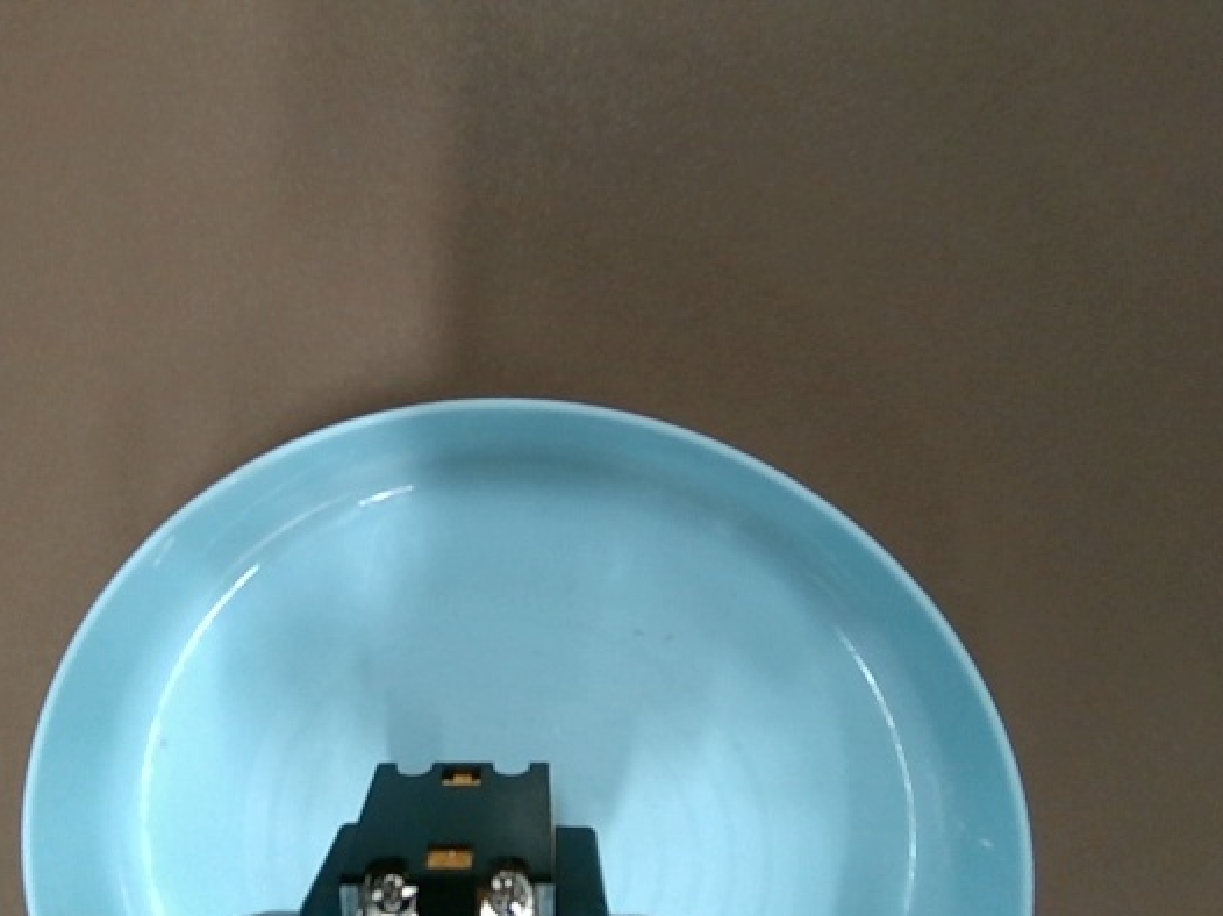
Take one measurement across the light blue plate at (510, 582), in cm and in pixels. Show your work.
Real size: about 16.7 cm
Edges: (68, 654), (1015, 767)
Size in the image = sqrt((1015 - 68)^2 + (767 - 654)^2) = 954 px
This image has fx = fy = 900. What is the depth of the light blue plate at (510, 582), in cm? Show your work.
Depth = focal length * real size / size in the image = 900 * 16.7 / 954 = 15.8 cm
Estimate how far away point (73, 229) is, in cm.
16.7
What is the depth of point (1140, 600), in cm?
16.5
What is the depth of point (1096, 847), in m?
0.17
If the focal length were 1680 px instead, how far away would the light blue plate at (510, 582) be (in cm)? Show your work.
Depth = focal length * real size / size in the image = 1680 * 16.7 / 954 = 29.4 cm
